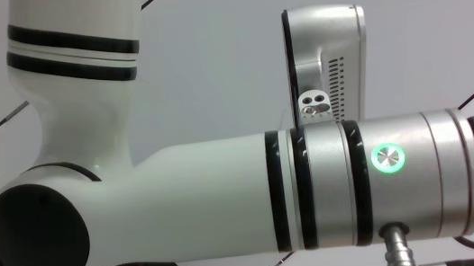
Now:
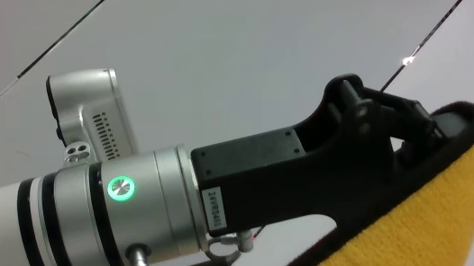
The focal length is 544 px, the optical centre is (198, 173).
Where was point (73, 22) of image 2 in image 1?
out of view
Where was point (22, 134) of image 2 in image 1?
[144, 62]
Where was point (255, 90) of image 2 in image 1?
[386, 36]
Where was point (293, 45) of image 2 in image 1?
out of view
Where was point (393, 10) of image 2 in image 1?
out of view
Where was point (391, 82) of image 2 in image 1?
out of view
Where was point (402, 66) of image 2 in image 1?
out of view
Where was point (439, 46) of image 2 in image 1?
out of view
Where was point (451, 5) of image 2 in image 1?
out of view
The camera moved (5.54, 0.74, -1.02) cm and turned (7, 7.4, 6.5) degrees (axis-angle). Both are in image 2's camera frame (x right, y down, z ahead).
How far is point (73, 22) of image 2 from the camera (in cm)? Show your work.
Same point in image 1: out of view, so can't triangulate
Depth by eye ≈ 68.5 cm
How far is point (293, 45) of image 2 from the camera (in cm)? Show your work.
Same point in image 1: out of view, so can't triangulate
Depth by eye ≈ 80.6 cm
